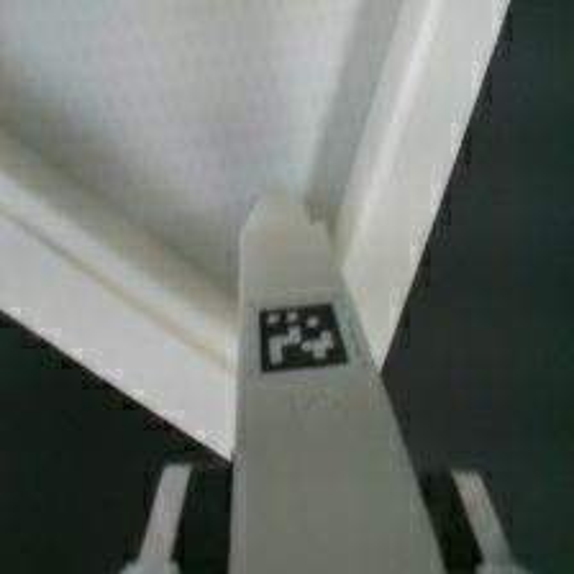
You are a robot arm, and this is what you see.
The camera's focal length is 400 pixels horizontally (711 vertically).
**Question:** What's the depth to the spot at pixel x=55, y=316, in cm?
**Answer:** 14.5 centimeters.

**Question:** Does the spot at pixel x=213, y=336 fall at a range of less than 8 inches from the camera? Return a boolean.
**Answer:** True

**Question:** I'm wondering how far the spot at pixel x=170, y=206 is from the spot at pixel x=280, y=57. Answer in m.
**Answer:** 0.058 meters.

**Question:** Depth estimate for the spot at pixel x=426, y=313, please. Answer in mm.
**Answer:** 195 millimeters.

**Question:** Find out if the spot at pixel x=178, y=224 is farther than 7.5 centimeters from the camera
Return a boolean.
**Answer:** True

